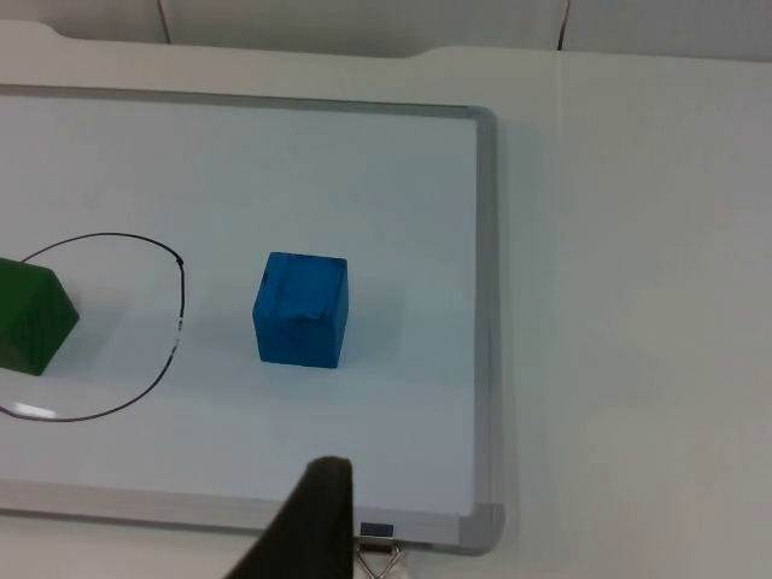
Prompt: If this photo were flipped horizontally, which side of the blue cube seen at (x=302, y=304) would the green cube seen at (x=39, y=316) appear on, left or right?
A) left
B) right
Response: B

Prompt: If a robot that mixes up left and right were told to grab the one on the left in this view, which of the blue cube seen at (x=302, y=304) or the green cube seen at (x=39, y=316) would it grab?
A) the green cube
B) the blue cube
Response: B

